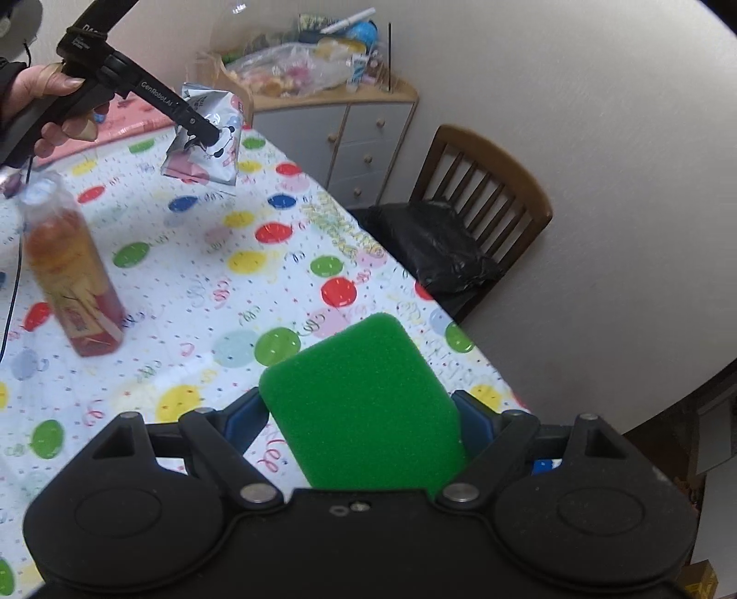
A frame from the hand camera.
| measured depth of the green sponge located at (x=364, y=401) | 5.0 inches |
| far object point (x=301, y=244) vs the bottle located at (x=69, y=272) | Point (x=301, y=244) |
| point (x=379, y=270) camera depth | 17.0 inches |
| more remote of point (x=595, y=156) and point (x=194, y=319) | Point (x=595, y=156) |
| the bottle located at (x=69, y=272) / the green sponge located at (x=364, y=401) distance | 9.4 inches |
| depth reading for point (x=201, y=423) | 3.6 inches |
